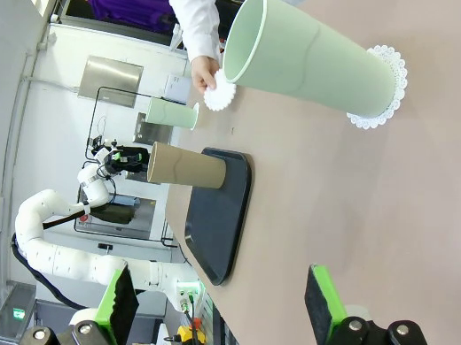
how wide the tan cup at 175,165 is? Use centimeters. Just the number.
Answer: 7.2
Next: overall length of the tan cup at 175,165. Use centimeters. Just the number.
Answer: 16.3
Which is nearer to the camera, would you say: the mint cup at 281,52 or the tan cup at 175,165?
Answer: mint cup
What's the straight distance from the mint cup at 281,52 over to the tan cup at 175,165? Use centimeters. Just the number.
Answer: 43.8
